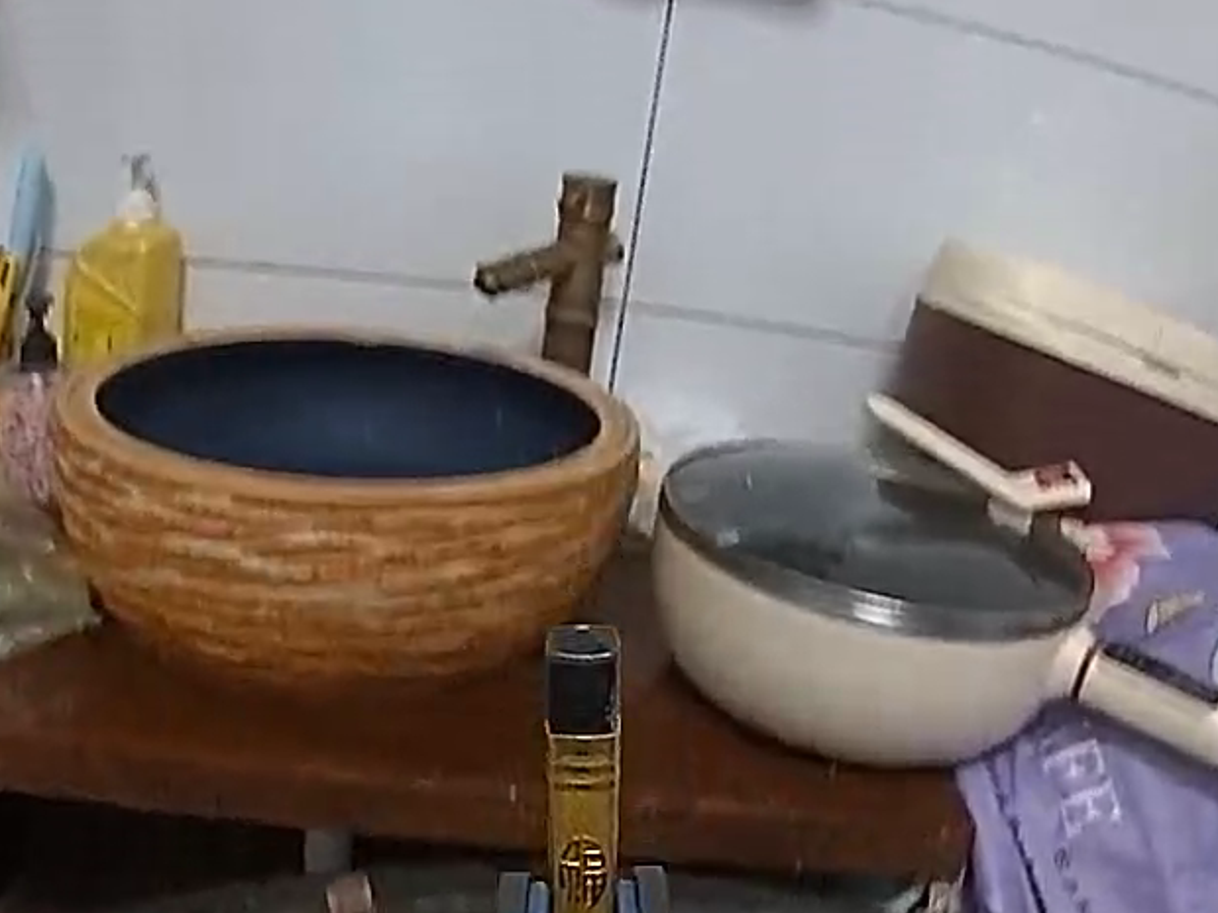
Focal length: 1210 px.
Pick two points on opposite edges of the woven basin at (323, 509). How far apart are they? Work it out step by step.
Real size ≈ 33.6 cm
Opposite edges: (61, 508), (625, 508)
Size in the image = 625 − 61 = 564 px
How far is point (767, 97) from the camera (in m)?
0.940
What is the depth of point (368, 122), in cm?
93.0
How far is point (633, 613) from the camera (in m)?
0.863
